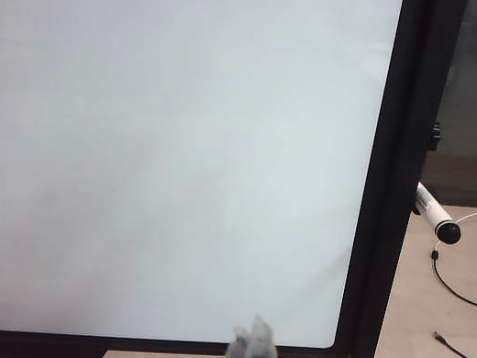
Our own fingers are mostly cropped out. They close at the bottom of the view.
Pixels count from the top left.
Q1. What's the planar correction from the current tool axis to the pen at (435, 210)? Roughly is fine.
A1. Go 11 cm right and 9 cm down.

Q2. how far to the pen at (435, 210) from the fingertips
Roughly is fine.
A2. Something like 23 cm.

